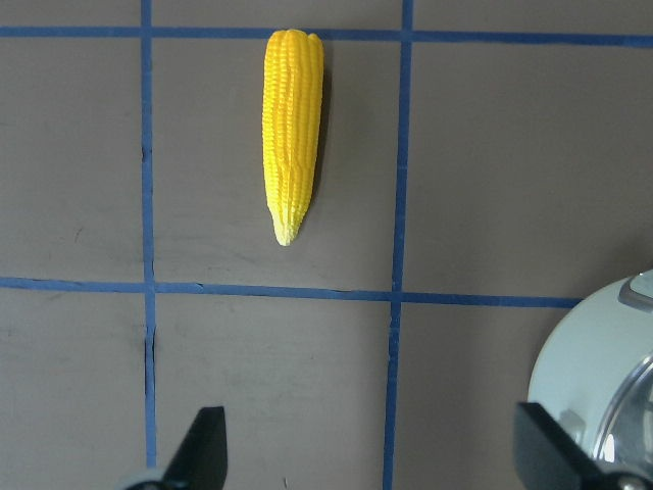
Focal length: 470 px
How much length does the corn have, in centimeters? Answer in JSON.
Answer:
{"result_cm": 18.6}
